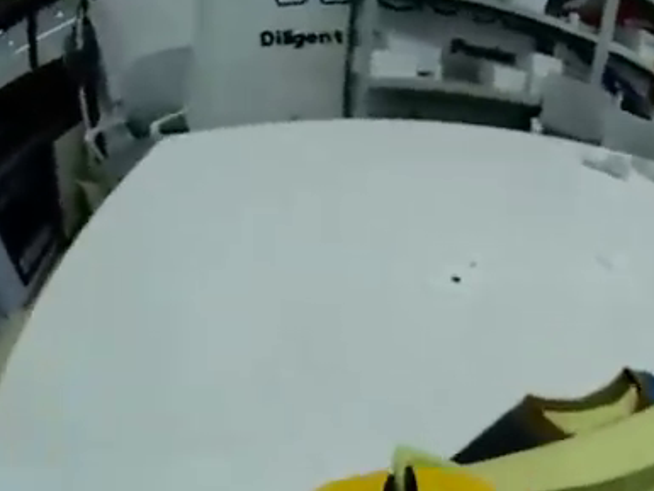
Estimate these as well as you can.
Q1. What's the camera-distance offset of pixel <238, 97> beyond pixel <202, 240> (cm)?
A1. About 182.0 cm

Q2. What distance separates pixel <648, 313> from the camera (cm)?
A2. About 28.5 cm

Q3. Which is at a greater distance from the camera, pixel <379, 485> or pixel <522, 383>?
A3. Pixel <522, 383>

Q4. Does pixel <264, 114> appear closer to the camera than pixel <223, 355> in this picture? Reply YES or NO.
A4. NO

Q5. Roughly how far is pixel <264, 114> from pixel <522, 383> in the actual scene (cm)?
A5. About 238.8 cm

Q6. For the log: distance between pixel <648, 313> and pixel <223, 355> (cm)?
A6. About 44.6 cm

Q7. Length of the straight line joining pixel <202, 240> and pixel <379, 485> (cm)?
A7. About 36.8 cm

